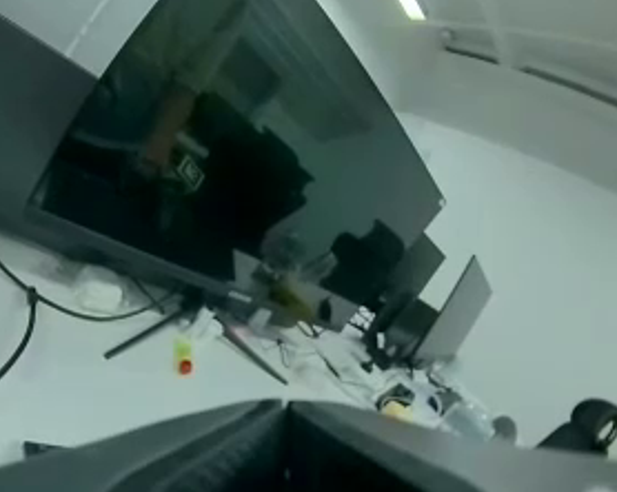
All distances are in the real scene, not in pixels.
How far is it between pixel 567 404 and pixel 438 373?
142.2 centimetres

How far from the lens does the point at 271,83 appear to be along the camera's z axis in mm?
345

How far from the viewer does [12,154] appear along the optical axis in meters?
0.316

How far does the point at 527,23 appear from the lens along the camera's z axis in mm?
2428

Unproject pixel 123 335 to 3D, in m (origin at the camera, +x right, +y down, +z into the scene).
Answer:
(-0.243, 0.121, 0.396)

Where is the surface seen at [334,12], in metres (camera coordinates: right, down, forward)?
(0.286, -2.291, 2.871)

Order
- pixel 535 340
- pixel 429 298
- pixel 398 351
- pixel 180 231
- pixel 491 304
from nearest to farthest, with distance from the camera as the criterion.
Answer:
pixel 180 231 → pixel 398 351 → pixel 535 340 → pixel 491 304 → pixel 429 298

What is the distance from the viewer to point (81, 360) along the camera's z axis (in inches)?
12.23

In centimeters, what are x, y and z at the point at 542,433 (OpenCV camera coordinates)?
(167.3, 132.2, 196.2)

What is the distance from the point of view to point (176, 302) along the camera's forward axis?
55.2cm

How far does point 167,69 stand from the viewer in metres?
0.278

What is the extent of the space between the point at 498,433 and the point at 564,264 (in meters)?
2.282

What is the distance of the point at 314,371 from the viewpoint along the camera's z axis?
2.349ft

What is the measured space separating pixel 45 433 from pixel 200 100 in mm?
345

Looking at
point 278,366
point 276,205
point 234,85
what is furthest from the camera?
point 278,366

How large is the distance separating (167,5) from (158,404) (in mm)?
419

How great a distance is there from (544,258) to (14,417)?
10.041 feet

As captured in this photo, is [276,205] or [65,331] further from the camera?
[276,205]

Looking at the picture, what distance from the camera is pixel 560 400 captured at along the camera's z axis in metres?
1.988

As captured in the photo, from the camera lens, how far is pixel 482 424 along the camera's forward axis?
52.2 centimetres

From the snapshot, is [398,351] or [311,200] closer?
[311,200]

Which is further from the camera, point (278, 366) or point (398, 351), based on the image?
point (398, 351)

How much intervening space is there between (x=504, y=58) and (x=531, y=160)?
1324 mm
